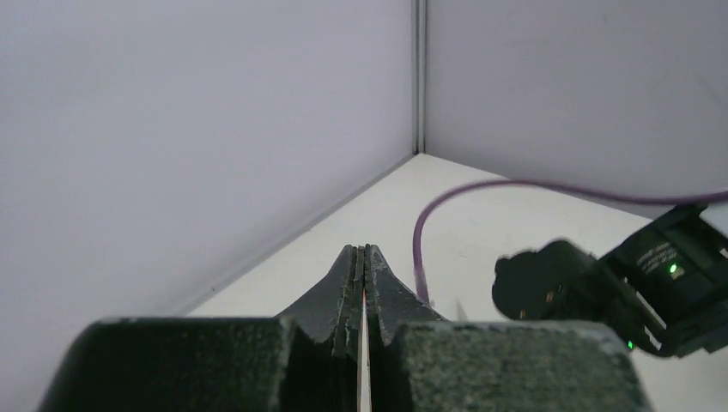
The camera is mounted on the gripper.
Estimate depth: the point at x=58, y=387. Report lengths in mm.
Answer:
31 mm
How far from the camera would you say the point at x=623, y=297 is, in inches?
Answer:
9.5 in
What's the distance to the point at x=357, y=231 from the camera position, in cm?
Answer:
72.7 cm
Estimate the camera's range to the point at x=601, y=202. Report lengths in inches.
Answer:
29.3 in
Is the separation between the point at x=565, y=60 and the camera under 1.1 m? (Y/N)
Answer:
Y
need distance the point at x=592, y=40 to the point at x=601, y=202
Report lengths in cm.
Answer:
30.9 cm
